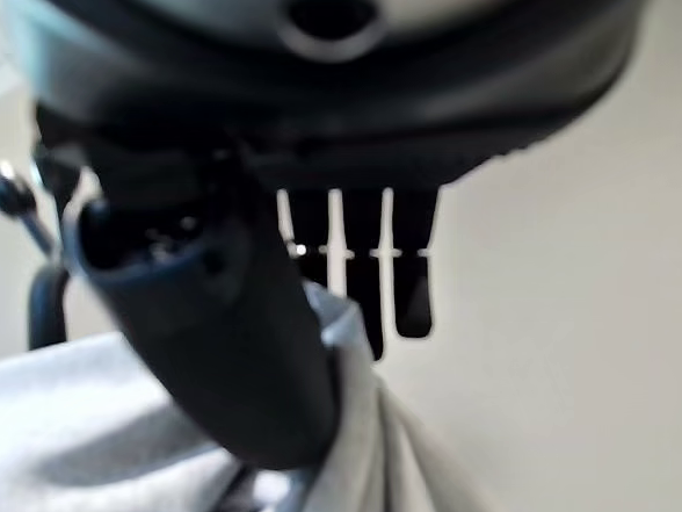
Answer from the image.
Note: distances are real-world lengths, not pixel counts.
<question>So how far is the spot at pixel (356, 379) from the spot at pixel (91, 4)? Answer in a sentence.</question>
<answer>Taking depth into account, the spot at pixel (356, 379) and the spot at pixel (91, 4) are 8.3 centimetres apart.</answer>
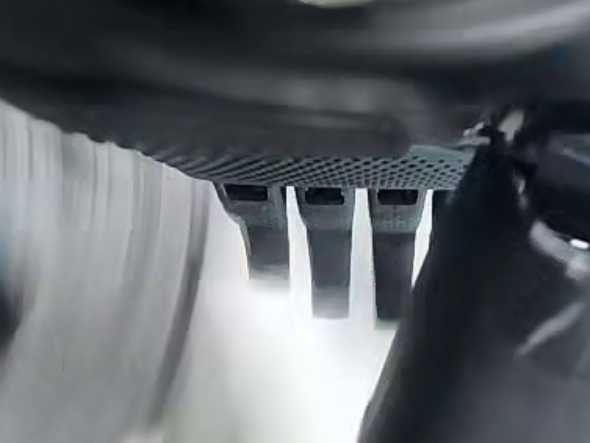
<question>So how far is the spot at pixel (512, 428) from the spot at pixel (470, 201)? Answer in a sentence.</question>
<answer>Taking depth into account, the spot at pixel (512, 428) and the spot at pixel (470, 201) are 3.1 centimetres apart.</answer>
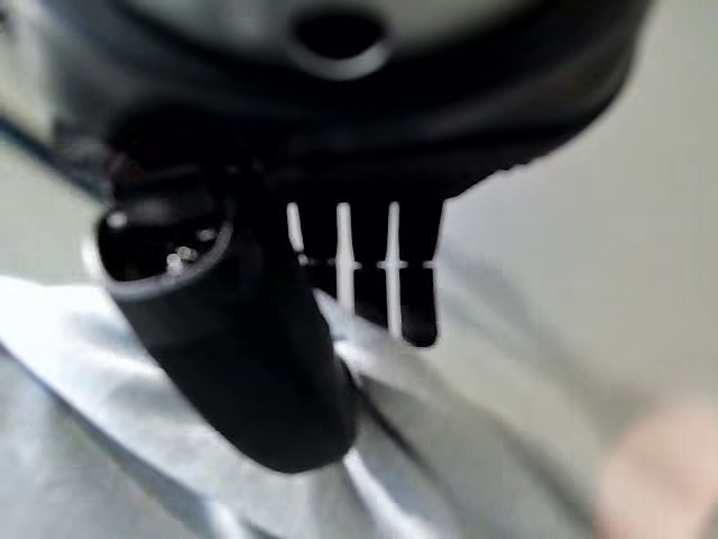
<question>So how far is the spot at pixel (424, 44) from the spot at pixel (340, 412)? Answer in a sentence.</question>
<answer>Taking depth into account, the spot at pixel (424, 44) and the spot at pixel (340, 412) are 6.4 centimetres apart.</answer>
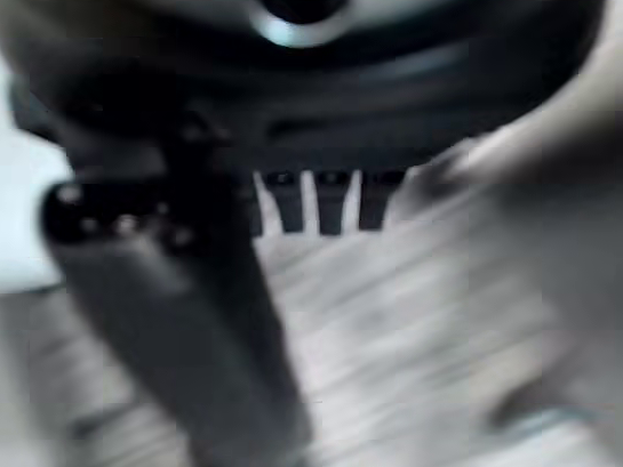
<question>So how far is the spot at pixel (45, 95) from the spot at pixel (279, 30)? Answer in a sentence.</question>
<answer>Taking depth into account, the spot at pixel (45, 95) and the spot at pixel (279, 30) are 3.1 centimetres apart.</answer>
